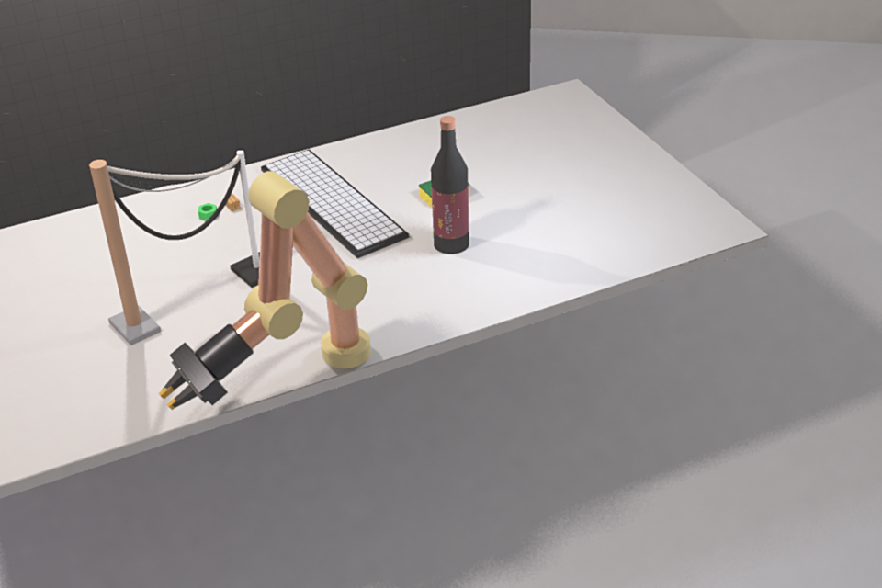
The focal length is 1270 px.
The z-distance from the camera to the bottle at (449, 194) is 256 centimetres.
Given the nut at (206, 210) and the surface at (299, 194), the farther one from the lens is the nut at (206, 210).
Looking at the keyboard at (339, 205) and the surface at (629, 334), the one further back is the surface at (629, 334).
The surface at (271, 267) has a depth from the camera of 213 centimetres.
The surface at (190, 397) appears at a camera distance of 215 centimetres.
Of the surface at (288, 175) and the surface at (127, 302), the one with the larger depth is the surface at (288, 175).
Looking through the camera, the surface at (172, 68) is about 305 centimetres away.
